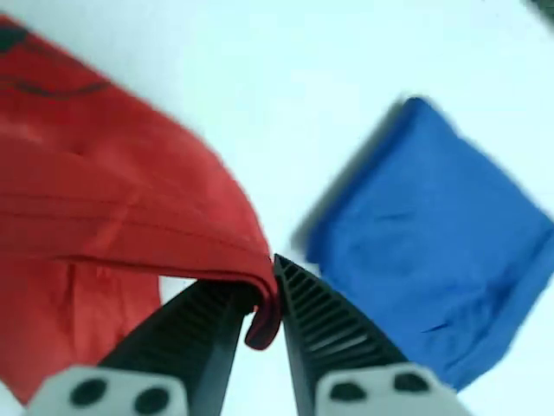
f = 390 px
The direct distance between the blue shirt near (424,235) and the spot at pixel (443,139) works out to 2.6 inches.
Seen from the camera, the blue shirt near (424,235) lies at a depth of 10.7 inches.
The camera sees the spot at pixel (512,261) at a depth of 12.2 inches.
